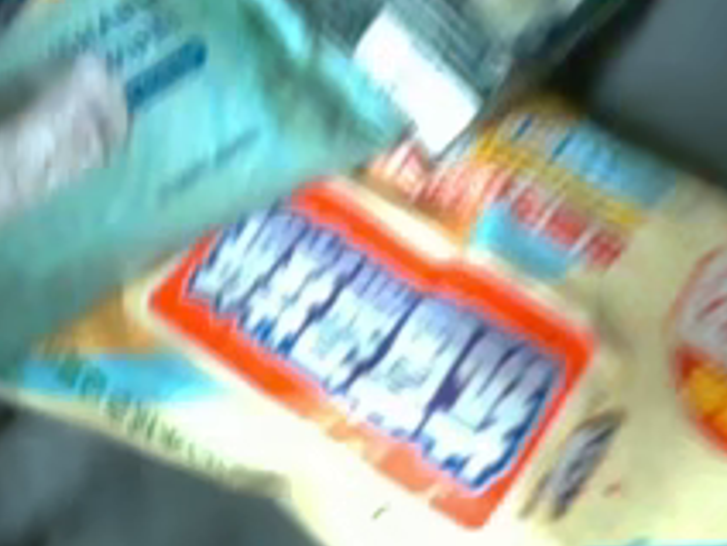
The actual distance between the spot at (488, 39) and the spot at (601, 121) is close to 1.9 inches.
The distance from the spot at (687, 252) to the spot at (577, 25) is 2.0 inches.
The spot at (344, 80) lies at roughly 8.7 inches from the camera.
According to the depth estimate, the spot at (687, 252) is 8.6 inches from the camera.
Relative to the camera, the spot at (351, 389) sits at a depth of 8.3 inches.
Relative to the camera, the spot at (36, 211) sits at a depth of 8.2 inches.
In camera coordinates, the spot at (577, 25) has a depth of 9.1 inches.
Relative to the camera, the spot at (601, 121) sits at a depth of 10.0 inches.
